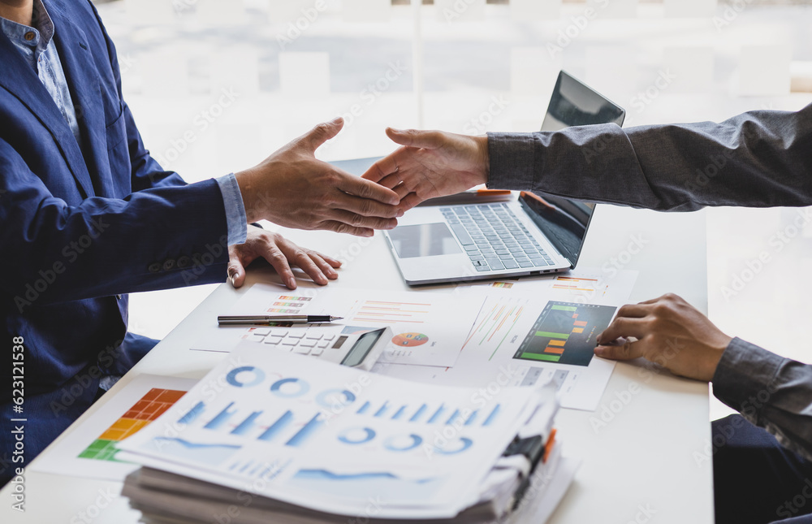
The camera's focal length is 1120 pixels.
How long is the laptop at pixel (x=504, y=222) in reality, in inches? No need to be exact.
13
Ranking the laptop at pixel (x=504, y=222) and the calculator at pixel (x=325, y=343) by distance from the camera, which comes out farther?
laptop
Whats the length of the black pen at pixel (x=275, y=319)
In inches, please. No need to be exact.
5
